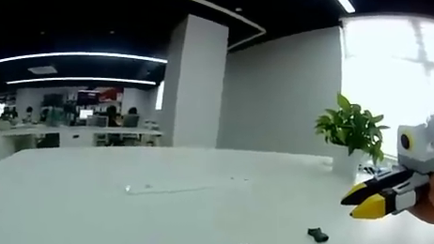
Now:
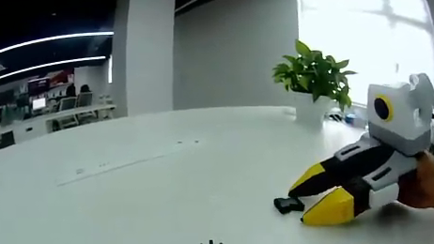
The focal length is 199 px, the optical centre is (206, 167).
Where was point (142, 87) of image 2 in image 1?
[189, 120]
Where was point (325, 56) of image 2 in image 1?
[363, 111]
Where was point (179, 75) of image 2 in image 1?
[226, 113]
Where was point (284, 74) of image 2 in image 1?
[325, 126]
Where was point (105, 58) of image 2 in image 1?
[155, 84]
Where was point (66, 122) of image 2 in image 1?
[112, 139]
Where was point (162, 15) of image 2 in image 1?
[215, 51]
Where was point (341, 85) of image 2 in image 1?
[375, 139]
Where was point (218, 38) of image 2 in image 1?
[266, 82]
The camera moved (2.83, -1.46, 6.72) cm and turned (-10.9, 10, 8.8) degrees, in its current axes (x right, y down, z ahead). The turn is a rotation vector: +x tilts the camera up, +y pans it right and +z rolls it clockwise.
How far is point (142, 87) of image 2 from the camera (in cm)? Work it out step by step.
Same point in image 1: (189, 120)
Lens distortion: too large to triangulate
Estimated depth: about 229.2 cm
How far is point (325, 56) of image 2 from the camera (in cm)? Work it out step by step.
Same point in image 1: (363, 111)
Lens distortion: too large to triangulate
Estimated depth: about 66.3 cm
